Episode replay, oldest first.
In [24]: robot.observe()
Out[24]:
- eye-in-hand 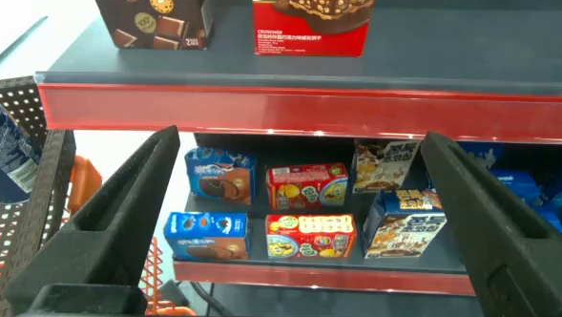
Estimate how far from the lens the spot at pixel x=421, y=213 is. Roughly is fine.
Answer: 46 cm.
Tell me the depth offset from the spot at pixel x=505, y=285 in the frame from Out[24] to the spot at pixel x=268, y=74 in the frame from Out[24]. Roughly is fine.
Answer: 18 cm.
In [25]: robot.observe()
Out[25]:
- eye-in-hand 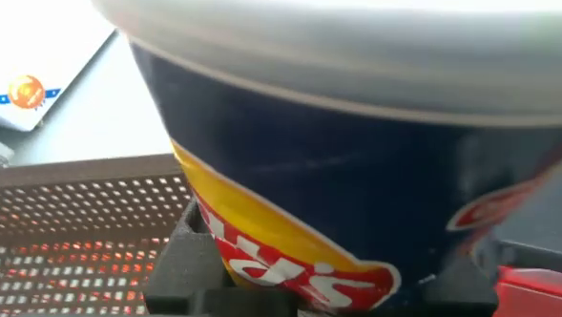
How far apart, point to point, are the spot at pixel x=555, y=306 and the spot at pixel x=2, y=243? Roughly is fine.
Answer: 38 cm.
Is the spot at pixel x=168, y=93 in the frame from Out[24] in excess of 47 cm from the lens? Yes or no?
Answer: No.
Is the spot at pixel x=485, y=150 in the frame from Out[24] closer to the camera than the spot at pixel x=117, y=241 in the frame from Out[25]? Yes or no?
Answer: No.
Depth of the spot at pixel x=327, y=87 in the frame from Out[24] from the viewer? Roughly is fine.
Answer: 25 cm.
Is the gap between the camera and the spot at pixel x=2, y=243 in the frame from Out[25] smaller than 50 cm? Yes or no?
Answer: Yes.
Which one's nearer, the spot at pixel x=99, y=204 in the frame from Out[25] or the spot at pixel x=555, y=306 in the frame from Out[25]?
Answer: The spot at pixel x=555, y=306 in the frame from Out[25].
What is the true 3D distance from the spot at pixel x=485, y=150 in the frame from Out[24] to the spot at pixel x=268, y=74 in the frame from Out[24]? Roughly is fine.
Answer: 50 cm.
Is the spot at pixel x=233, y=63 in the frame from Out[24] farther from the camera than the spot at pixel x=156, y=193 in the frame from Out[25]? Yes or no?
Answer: Yes.
